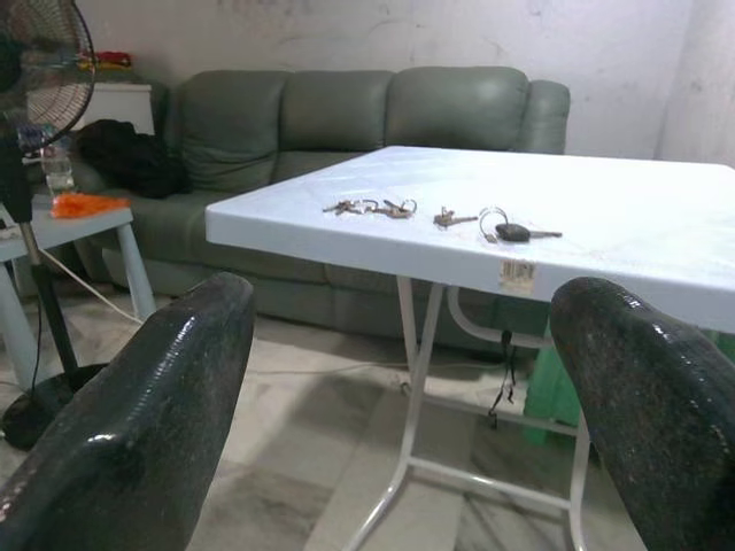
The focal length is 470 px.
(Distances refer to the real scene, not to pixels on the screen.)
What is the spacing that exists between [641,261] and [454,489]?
0.81 meters

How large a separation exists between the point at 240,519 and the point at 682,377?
1.10 m

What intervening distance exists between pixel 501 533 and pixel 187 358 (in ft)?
3.57

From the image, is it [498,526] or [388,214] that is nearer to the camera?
[388,214]

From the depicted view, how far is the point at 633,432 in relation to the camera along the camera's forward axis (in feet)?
0.24

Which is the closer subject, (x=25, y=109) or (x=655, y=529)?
(x=655, y=529)

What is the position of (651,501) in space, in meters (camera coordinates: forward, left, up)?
(0.069, -0.042, -0.035)

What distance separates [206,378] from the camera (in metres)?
0.07

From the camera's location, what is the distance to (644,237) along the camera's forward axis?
1.679 feet

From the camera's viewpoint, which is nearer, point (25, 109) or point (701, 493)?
point (701, 493)

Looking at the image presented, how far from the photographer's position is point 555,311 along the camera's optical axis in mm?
100

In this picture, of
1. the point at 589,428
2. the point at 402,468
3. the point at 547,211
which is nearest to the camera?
the point at 589,428

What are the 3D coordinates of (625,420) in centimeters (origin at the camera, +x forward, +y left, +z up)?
(7.5, -4.1, -2.5)

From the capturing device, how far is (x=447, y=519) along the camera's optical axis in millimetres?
991

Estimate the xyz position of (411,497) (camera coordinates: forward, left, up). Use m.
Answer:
(1.045, -0.099, -0.518)

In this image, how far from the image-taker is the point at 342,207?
0.60 metres

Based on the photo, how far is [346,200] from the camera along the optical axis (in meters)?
0.66

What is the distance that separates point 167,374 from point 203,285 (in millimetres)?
29

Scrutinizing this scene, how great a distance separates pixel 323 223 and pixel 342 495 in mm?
761

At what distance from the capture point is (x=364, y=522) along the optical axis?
92.9 centimetres

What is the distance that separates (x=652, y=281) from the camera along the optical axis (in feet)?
1.37

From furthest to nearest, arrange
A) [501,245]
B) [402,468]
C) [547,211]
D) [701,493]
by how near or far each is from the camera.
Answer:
[402,468] → [547,211] → [501,245] → [701,493]
